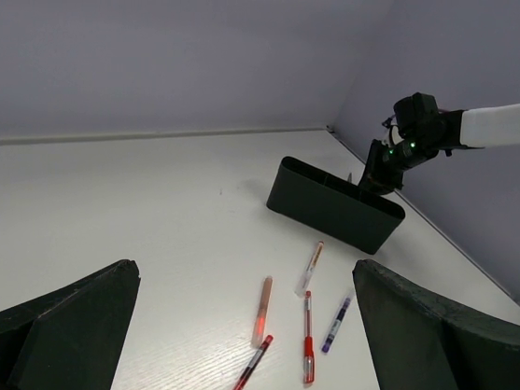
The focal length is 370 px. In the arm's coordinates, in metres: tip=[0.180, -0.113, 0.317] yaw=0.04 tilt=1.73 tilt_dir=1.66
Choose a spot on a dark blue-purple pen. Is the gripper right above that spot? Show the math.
Dark blue-purple pen: pixel (334, 328)
Where the gripper would land: below the picture
Offset right in the picture ≈ 0.211 m
Offset up in the picture ≈ 0.199 m
Picture right, in the arm's axes = (cos(yaw), sin(yaw)) = (cos(0.04), sin(0.04)) = (0.999, 0.040)
Picture up, in the arm's axes = (-sin(yaw), cos(yaw)) = (-0.040, 0.999)
Move = offset right * picture right + offset up * picture up = 0.211 * (0.999, 0.040) + 0.199 * (-0.040, 0.999) = (0.203, 0.207) m
Target = tip + move = (0.180, -0.113) + (0.203, 0.207) = (0.383, 0.094) m
Length of the move = sqrt(0.203^2 + 0.207^2) = 0.290 m
Lined up (within 0.02 m)? 0.290 >= 0.02, so no
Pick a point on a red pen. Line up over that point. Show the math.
Red pen: pixel (309, 356)
Where the gripper would land: below the picture
Offset right in the picture ≈ 0.166 m
Offset up in the picture ≈ 0.147 m
Picture right, in the arm's axes = (cos(yaw), sin(yaw)) = (cos(0.04), sin(0.04)) = (0.999, 0.040)
Picture up, in the arm's axes = (-sin(yaw), cos(yaw)) = (-0.040, 0.999)
Move = offset right * picture right + offset up * picture up = 0.166 * (0.999, 0.040) + 0.147 * (-0.040, 0.999) = (0.160, 0.153) m
Target = tip + move = (0.180, -0.113) + (0.160, 0.153) = (0.340, 0.040) m
Length of the move = sqrt(0.160^2 + 0.153^2) = 0.221 m
Lined up before moving (within 0.02 m)? 0.221 >= 0.02, so no
